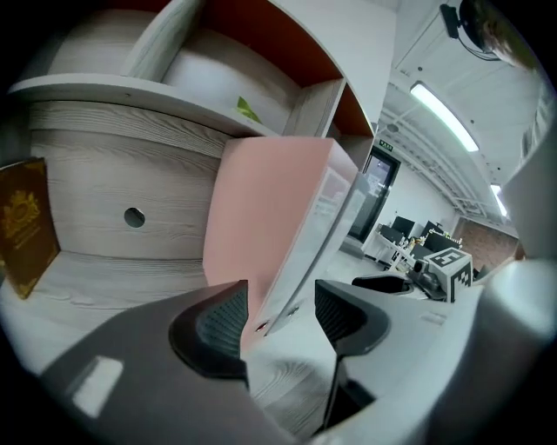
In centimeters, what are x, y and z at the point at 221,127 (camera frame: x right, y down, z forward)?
(-9.7, -15.4, 18.1)

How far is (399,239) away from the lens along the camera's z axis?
2.125m

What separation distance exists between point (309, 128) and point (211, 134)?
0.660 feet

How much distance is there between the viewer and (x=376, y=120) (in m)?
0.426

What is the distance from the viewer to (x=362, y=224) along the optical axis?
10.740 ft

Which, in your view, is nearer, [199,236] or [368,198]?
[199,236]

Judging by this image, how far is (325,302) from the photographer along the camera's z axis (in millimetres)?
76

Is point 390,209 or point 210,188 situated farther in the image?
point 390,209

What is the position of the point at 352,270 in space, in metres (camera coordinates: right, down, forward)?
(1.367, 0.966, 2.222)

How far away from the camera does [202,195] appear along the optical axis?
269 millimetres

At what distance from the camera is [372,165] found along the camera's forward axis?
2862mm

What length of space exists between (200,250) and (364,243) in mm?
3922

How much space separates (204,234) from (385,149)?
3.381m

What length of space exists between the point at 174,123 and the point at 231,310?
28.7 cm

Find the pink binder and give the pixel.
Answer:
[270,209]

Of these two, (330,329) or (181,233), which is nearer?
(330,329)

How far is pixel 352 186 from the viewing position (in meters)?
0.126

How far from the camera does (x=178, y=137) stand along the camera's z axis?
0.590 feet
